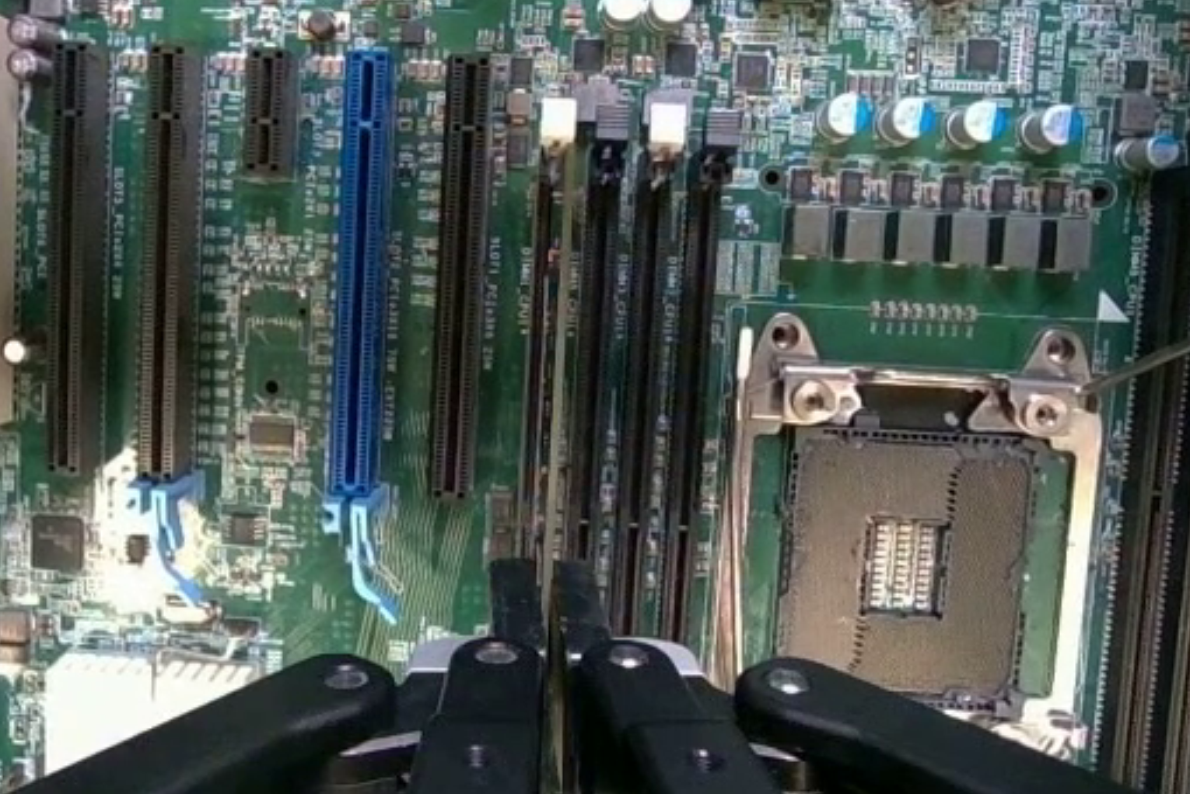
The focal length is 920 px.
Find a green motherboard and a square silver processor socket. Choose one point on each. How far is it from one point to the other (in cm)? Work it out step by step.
Green motherboard: at (271, 344), depth: about 19.5 cm
Square silver processor socket: at (913, 554), depth: about 19.0 cm
Offset across the image: about 14.1 cm
Depth offset = 19.5 - 19.0 = 0.5 cm
Distance = sqrt(offset across the image^2 + depth offset^2) = sqrt(14.1^2 + 0.5^2) = 14.1 cm
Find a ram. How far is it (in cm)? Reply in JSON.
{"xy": [544, 365], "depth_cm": 19.1}
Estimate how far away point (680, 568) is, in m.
0.192
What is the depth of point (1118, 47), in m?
0.182
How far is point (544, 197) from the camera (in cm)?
18.6
